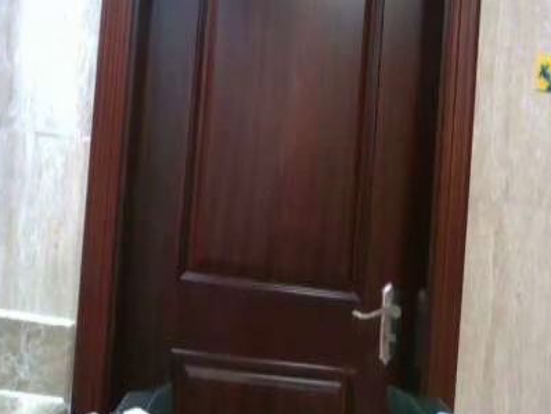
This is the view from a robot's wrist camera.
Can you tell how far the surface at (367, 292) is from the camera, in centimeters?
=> 109.1cm
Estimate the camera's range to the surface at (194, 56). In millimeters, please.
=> 1088mm
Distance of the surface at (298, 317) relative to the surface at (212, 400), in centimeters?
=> 24.9cm
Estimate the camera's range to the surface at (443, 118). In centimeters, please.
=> 104.3cm
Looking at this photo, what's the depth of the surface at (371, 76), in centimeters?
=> 113.9cm
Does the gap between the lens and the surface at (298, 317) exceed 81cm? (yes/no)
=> yes
